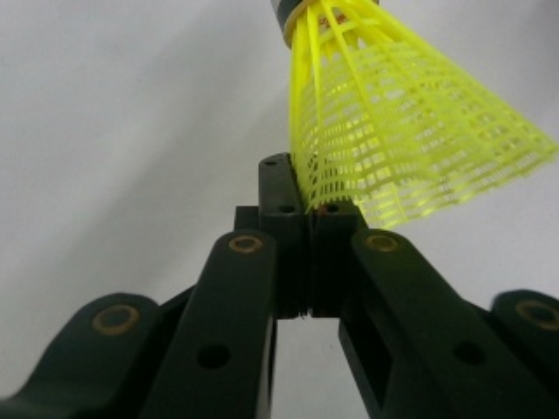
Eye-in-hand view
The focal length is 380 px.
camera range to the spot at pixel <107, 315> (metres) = 0.06
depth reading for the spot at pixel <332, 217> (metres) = 0.09
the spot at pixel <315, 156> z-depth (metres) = 0.10
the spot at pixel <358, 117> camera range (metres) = 0.10
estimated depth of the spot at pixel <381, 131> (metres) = 0.09
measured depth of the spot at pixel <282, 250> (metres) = 0.09
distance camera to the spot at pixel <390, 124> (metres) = 0.10
